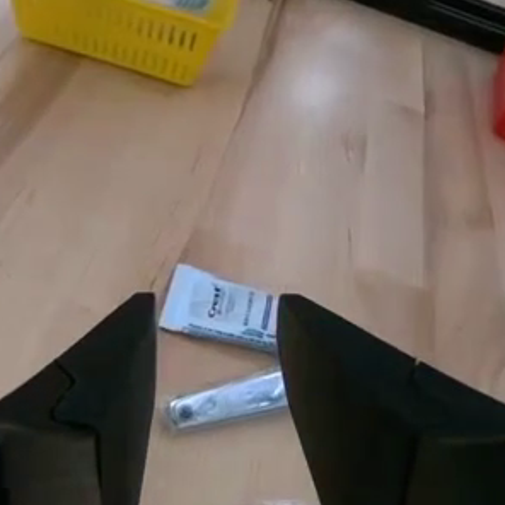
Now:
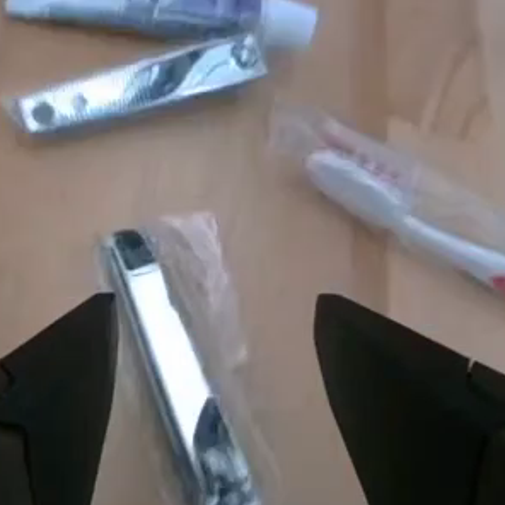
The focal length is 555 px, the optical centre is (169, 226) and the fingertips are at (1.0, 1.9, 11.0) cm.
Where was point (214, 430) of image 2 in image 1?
out of view
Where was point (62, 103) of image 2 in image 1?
[198, 406]
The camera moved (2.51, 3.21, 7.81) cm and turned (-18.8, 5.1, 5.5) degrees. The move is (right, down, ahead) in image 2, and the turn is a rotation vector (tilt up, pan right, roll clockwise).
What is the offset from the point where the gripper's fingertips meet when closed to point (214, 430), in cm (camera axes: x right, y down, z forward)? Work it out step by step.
In image 1: out of view, so can't triangulate
Depth by eye ~ 13.1 cm
Right of the camera = (x - centre x) * depth / focal length = (214 - 169) * 13.1 / 555 = 1.1 cm
Down from the camera = (y - centre y) * depth / focal length = (430 - 226) * 13.1 / 555 = 4.8 cm
Offset = (right, down, depth) - fingertips = (1.1, 4.8, 13.1) - (1.0, 1.9, 11.0) = (0.1, 2.9, 2.1) cm
Between the fingers? no
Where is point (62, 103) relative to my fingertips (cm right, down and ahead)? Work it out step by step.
In image 1: (198, 406)
Lens distortion: small
With the camera's turn undone = (198, 406) rotated by (18.8, -5.1, -5.5) degrees = (156, 217)
Disparity in y = 217 - 103 = 114 px
Pixels from centre = 217 - 226 = -9 px
Depth = (focal length * move down - pixels from centre * move ahead) / disparity = (555 * 3.21 - (-9) * 7.81) / 114 = (1781.55 - (-70.29)) / 114 = 1851.84 / 114 = 16.2 cm
Right of the camera = (x - centre x) * depth / focal length = (62 - 169) * 16.2 / 555 = -3.1 cm
Down from the camera = (y - centre y) * depth / focal length = (103 - 226) * 16.2 / 555 = -3.6 cm
Offset = (right, down, depth) - fingertips = (-3.1, -3.6, 16.2) - (1.0, 1.9, 11.0) = (-4.1, -5.5, 5.2) cm
Between the fingers? no
